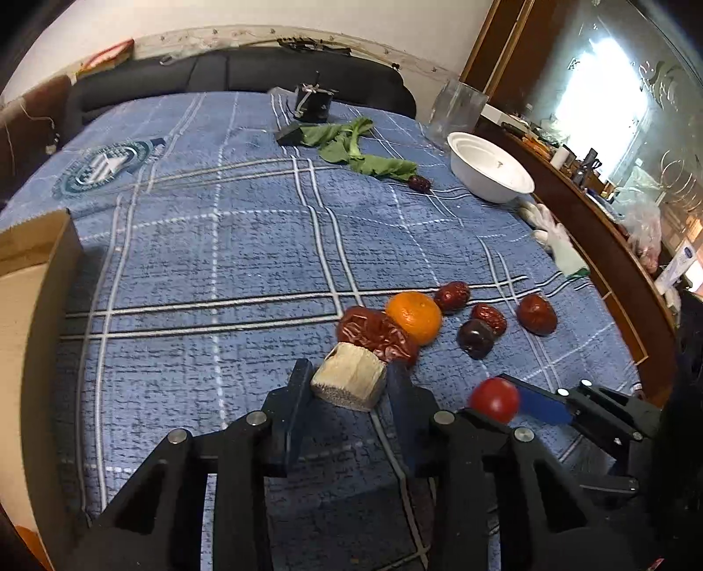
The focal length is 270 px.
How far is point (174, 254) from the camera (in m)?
0.15
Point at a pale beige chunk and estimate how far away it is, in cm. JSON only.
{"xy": [349, 382], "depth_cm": 10.5}
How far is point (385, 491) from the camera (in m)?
0.10
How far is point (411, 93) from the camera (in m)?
1.05
